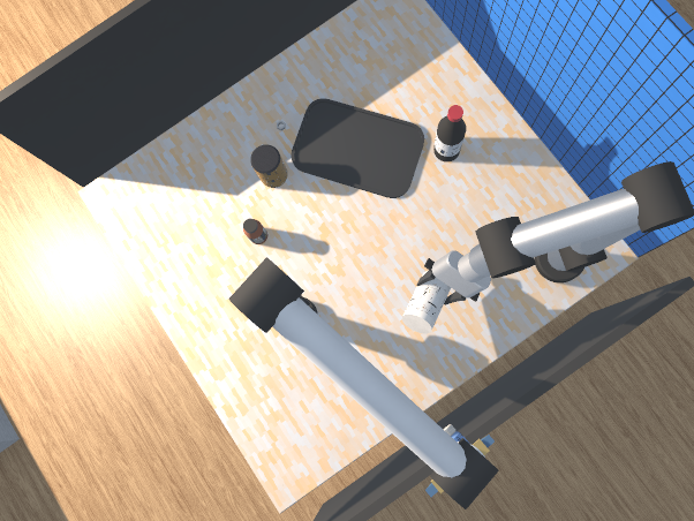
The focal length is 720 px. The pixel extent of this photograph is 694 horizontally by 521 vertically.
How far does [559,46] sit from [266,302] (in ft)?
3.304

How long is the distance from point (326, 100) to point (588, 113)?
58.4cm

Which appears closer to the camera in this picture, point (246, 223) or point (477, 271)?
point (477, 271)

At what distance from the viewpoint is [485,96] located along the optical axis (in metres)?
1.671

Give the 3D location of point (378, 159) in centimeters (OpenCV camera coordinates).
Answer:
(7.3, -23.3, 165.7)

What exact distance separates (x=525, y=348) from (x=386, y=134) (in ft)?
2.827

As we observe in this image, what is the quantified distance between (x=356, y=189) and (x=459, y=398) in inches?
32.16

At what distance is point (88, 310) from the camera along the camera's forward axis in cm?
226.2

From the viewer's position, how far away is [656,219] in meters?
1.095

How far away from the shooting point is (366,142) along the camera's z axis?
166.6 centimetres

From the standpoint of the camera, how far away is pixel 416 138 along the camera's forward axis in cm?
166.0

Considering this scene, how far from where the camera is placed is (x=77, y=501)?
2.163 meters

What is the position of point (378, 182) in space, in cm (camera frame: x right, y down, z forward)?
(7.2, -17.9, 164.7)

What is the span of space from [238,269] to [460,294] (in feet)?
1.696

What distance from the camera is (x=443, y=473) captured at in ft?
2.973

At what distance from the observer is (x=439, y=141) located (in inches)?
60.74

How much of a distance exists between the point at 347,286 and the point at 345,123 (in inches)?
15.08

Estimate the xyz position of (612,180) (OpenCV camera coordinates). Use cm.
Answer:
(61.1, -18.5, 167.5)

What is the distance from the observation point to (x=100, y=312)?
88.91 inches

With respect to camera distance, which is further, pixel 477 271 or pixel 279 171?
pixel 279 171
